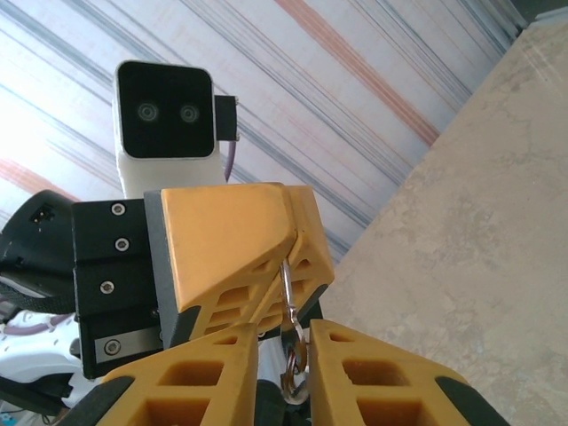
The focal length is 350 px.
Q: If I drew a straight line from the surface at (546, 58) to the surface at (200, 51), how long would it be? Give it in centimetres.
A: 56.7 cm
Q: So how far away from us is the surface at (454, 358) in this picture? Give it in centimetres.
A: 39.8 cm
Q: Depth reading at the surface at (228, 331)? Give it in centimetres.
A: 8.4 cm
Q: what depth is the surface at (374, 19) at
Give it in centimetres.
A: 64.5 cm
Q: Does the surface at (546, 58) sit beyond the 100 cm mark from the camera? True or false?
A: False
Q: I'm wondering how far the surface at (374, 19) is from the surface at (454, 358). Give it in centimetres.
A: 58.0 cm
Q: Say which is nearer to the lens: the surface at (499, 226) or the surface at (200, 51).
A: The surface at (499, 226)
